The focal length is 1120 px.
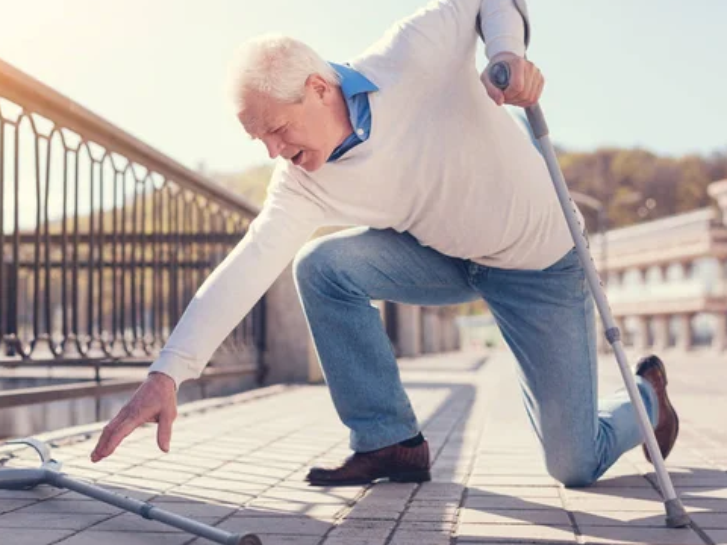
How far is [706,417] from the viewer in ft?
22.5

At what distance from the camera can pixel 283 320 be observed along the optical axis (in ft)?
32.7

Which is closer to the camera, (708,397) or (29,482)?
(29,482)

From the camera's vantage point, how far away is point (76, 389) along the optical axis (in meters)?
5.47

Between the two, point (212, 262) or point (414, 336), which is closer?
point (212, 262)

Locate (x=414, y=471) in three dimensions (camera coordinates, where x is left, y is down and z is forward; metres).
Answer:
(-0.17, 0.67, 3.74)

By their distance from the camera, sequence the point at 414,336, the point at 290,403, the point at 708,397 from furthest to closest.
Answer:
1. the point at 414,336
2. the point at 708,397
3. the point at 290,403

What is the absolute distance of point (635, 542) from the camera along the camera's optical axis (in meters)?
2.73

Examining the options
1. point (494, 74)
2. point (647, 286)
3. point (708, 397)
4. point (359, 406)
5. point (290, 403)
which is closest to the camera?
point (494, 74)

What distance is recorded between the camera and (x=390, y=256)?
3739 millimetres

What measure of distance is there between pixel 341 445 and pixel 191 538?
215 cm

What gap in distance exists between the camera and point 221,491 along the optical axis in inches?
139

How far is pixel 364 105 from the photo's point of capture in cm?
320

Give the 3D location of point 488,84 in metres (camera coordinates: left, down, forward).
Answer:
(-0.33, -0.50, 2.95)

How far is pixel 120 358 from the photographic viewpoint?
6.24m

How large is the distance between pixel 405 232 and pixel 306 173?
2.17 ft

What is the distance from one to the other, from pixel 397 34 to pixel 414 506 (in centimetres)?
141

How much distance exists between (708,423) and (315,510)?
382cm

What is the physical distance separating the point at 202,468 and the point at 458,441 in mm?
1555

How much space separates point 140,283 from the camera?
7.01 metres

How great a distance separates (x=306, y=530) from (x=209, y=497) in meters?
0.62

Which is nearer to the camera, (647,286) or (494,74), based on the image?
(494,74)

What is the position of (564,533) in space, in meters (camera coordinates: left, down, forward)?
(-0.52, 0.67, 2.86)
